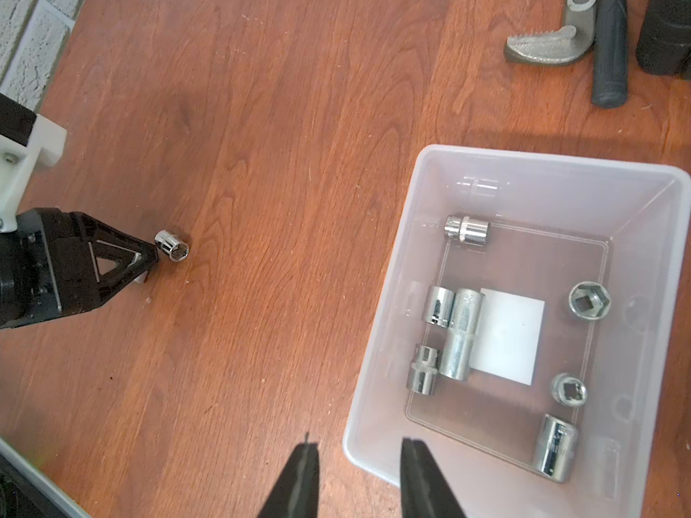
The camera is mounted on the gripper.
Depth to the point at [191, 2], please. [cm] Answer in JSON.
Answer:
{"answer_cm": 43.7}
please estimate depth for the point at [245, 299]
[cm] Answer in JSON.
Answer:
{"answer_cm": 29.7}
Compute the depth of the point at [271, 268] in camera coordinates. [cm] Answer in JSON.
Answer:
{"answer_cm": 29.3}
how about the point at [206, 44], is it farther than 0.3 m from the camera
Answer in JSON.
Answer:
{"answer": true}
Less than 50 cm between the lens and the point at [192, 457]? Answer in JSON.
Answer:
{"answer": true}
